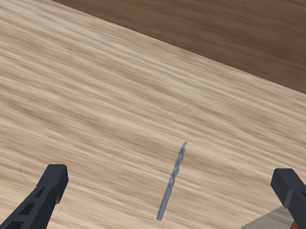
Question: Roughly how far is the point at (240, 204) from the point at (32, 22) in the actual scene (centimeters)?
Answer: Looks like 19.1 cm.

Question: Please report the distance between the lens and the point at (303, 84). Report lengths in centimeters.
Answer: 19.5 cm or so.

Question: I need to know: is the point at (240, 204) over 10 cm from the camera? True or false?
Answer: true

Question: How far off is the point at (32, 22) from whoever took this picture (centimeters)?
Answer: Somewhere near 18.1 cm.

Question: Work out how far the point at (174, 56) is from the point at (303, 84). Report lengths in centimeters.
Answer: My estimate is 9.5 cm.

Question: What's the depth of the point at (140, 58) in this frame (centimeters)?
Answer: Roughly 18.6 cm from the viewpoint.

